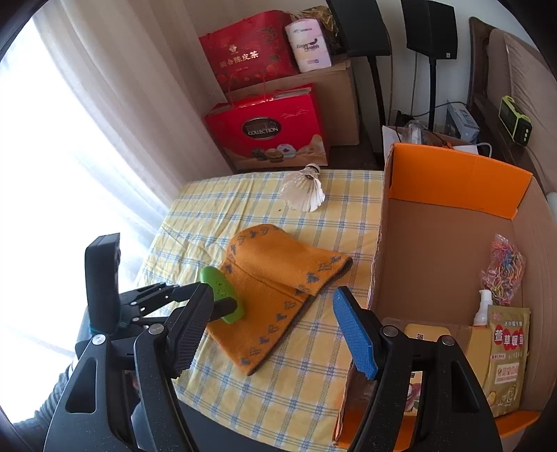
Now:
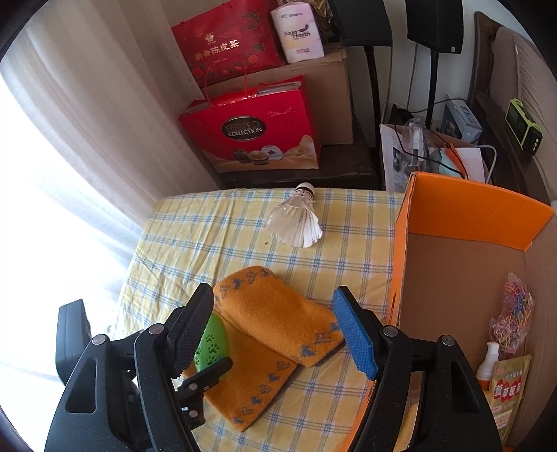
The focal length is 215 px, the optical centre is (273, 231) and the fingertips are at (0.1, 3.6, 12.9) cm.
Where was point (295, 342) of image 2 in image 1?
[301, 271]
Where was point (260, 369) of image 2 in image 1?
[269, 309]
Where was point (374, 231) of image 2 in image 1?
[368, 199]
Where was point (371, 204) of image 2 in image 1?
[367, 180]
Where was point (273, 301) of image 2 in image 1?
[282, 245]
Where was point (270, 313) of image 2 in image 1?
[280, 252]
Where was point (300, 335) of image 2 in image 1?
[306, 265]
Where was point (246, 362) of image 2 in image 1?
[256, 304]
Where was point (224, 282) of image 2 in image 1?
[242, 233]
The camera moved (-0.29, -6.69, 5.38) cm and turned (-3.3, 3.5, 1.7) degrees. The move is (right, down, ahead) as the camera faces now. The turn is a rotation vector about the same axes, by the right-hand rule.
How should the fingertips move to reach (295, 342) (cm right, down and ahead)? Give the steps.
In image 1: (301, 271)
Lens distortion: too large to triangulate
Estimated depth ~ 16.1 cm
Right of the camera ~ 1.9 cm
Down from the camera ~ 9.3 cm
Offset = (right, down, depth) - fingertips = (1.9, 9.3, 16.1) - (0.1, 3.6, 12.9) = (1.8, 5.7, 3.2) cm
Would the fingertips close on that exact spot? no
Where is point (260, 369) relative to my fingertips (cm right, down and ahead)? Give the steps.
In image 1: (269, 309)
Lens distortion: too large to triangulate
Estimated depth ~ 19.3 cm
Right of the camera ~ -1.3 cm
Down from the camera ~ 14.6 cm
Offset = (right, down, depth) - fingertips = (-1.3, 14.6, 19.3) - (0.1, 3.6, 12.9) = (-1.4, 11.0, 6.4) cm
Would the fingertips close on that exact spot? no
